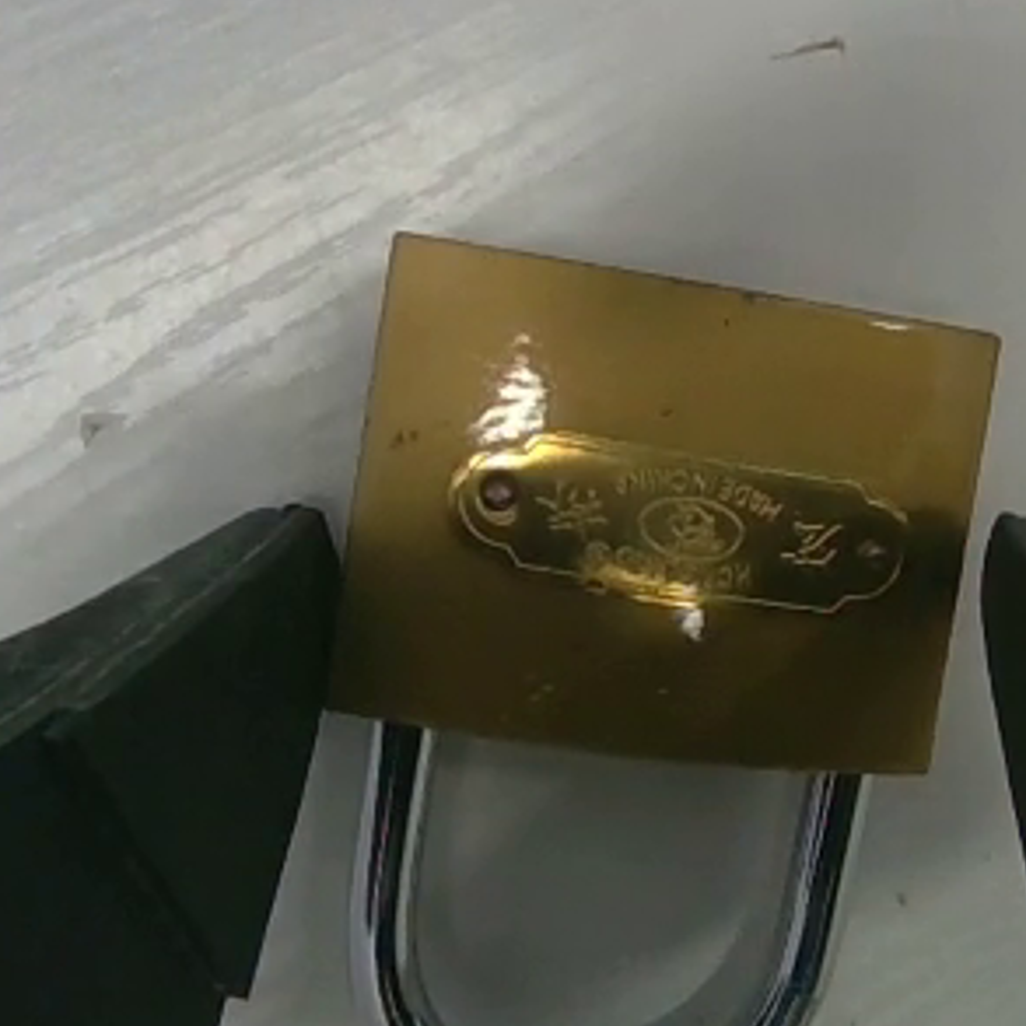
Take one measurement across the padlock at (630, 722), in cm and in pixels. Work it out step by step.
True size ≈ 6.4 cm
Opposite edges: (334, 674), (921, 770)
Apparent size = √((921 - 334)² + (770 - 674)²) = 595 px
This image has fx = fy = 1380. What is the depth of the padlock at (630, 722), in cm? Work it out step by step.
Depth = focal length · true size / apparent size = 1380 · 6.4 / 595 = 14.8 cm
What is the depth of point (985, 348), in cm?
14.9
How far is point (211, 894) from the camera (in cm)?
11.4
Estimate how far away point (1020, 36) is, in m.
0.164
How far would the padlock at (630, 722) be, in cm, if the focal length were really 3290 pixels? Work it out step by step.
Depth = focal length · true size / apparent size = 3290 · 6.4 / 595 = 35.4 cm
